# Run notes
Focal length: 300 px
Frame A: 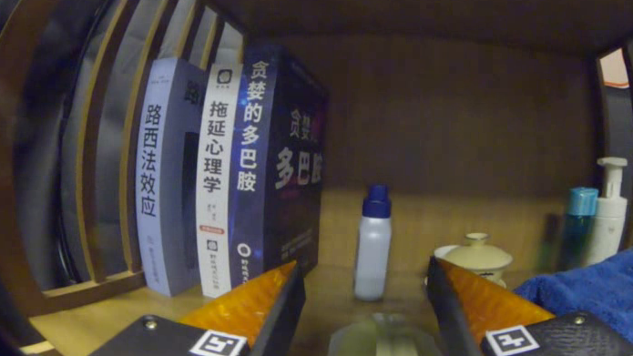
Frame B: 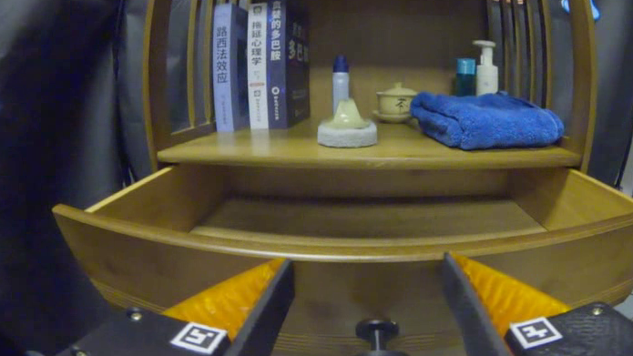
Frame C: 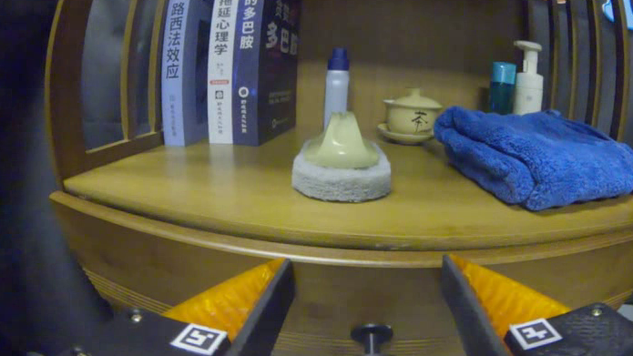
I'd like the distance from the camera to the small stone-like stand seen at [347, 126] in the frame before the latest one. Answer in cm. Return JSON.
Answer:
{"answer_cm": 34.8}
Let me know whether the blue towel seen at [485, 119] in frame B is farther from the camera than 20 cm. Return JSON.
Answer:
{"answer": true}
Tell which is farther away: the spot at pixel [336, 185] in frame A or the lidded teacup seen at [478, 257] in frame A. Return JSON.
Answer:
{"answer": "spot at pixel [336, 185] in frame A"}
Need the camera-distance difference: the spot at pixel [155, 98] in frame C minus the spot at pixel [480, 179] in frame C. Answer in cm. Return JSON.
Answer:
{"answer_cm": 9.2}
